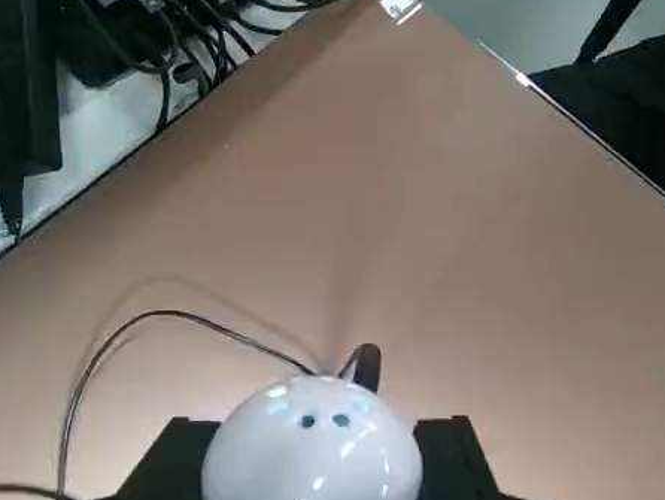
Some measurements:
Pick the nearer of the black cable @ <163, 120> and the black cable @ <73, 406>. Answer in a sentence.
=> The nearer to the camera, of the black cable @ <163, 120> and the black cable @ <73, 406>, is the black cable @ <73, 406>.
